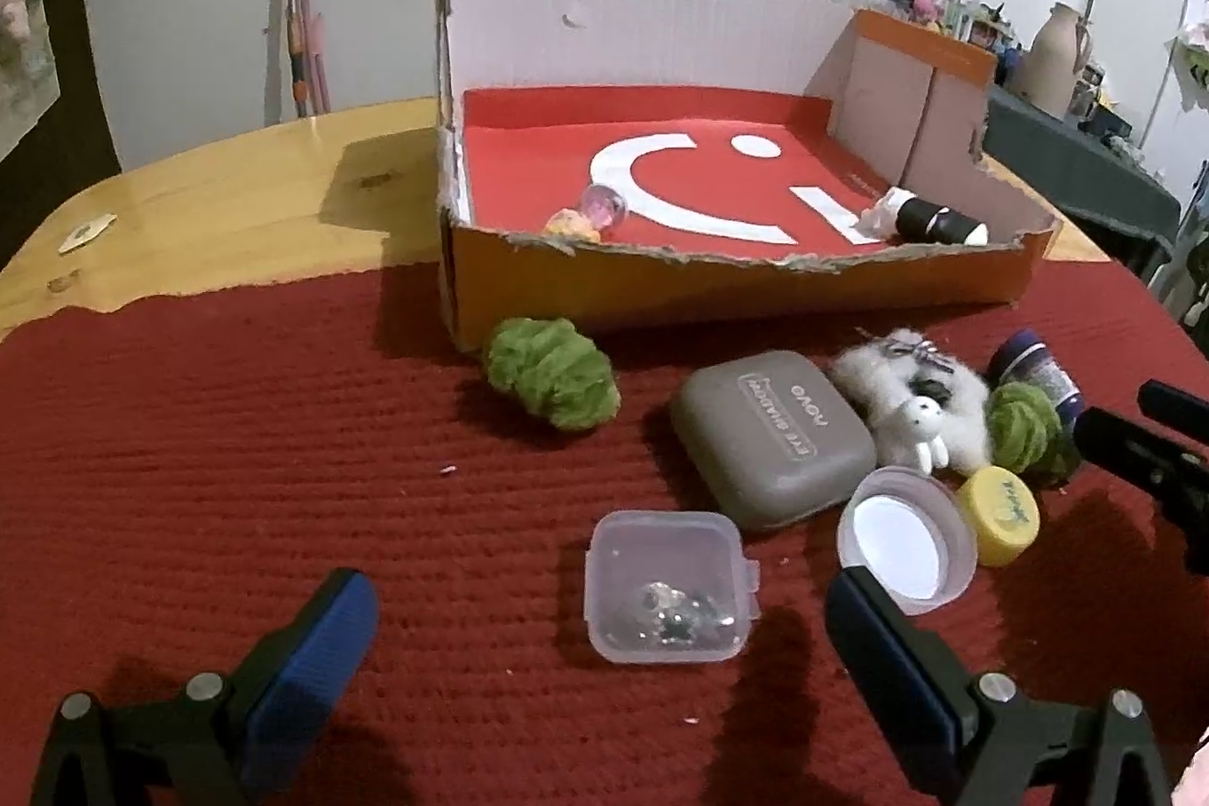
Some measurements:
(1) Dragging a cursor across the photo from the right edge to the left edge, which would it pass first, the white-lined lid at (905, 550) or the green pom-pom at (550, 373)?
Solution: the white-lined lid
(2) Wedging a spacer between the yellow cap at (999, 501) and the green pom-pom at (550, 373), should it be placed just left or right of the green pom-pom at (550, 373) in the image?
Solution: right
(3) Along the image's horizontal, which way should someone push the small doll at (586, 217) to move it toward the white-lined lid at (905, 550), left or right?
Solution: right
(4) If this photo were cut into a left photo and a right photo, which one, left or right, would the yellow cap at (999, 501) mostly fit into?
Solution: right
(5) Stretching a string straight from the camera to each, which of the yellow cap at (999, 501) or the black roll at (932, 222) needs less string?
Solution: the yellow cap
(6) Does the white plush at (910, 404) fall short of being as close to the camera as the black roll at (932, 222)?
Solution: no
